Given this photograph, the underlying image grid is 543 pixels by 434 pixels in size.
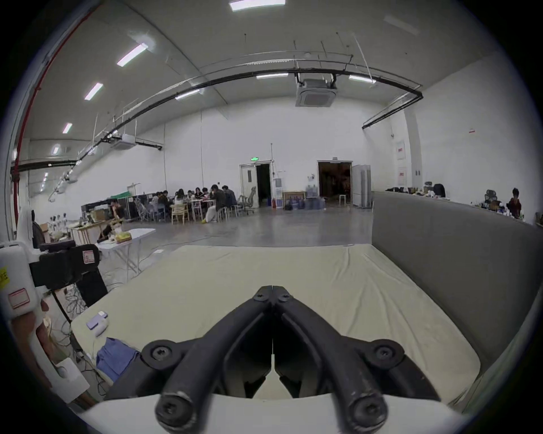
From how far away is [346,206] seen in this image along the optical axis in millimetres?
6662

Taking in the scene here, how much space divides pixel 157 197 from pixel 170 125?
15.619 feet

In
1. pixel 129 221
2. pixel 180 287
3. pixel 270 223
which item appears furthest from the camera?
pixel 129 221

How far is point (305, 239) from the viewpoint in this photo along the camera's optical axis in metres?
3.166

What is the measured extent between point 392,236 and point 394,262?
0.194 m

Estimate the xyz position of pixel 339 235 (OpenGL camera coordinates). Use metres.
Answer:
(1.473, -0.398, -3.254)

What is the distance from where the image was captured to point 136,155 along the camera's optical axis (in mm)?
7256

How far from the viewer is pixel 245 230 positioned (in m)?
3.980

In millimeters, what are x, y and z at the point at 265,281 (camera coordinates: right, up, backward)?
(-35, -399, -939)

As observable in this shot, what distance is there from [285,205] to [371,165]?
4593 mm

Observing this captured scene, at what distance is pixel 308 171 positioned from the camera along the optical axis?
682.1 cm

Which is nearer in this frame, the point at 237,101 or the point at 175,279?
the point at 175,279

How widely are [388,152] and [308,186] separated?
4.663 metres

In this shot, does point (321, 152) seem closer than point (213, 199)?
No

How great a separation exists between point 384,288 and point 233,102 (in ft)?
27.897

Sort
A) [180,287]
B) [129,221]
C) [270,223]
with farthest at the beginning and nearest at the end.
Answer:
[129,221] > [270,223] > [180,287]

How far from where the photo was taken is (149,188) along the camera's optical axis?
755.2 cm

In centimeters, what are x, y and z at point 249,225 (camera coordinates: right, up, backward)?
(-60.6, -24.6, -441.9)

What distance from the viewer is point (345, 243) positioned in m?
2.796

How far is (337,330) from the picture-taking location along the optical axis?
516 mm

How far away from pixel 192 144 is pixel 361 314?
345.08 inches

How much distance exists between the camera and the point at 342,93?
552.0 cm
